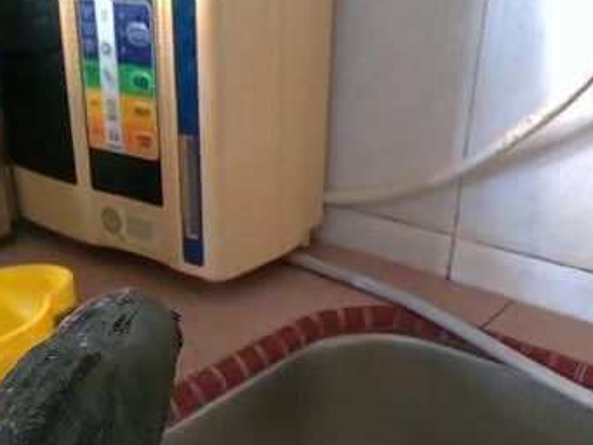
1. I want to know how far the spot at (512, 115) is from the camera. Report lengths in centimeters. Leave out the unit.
50.3
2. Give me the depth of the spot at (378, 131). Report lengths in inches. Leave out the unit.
22.4
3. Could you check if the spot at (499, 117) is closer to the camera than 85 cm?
yes
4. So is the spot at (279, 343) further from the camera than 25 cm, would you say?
yes
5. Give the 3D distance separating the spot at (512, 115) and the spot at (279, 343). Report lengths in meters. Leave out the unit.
0.235
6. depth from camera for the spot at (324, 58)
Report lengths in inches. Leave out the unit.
21.9
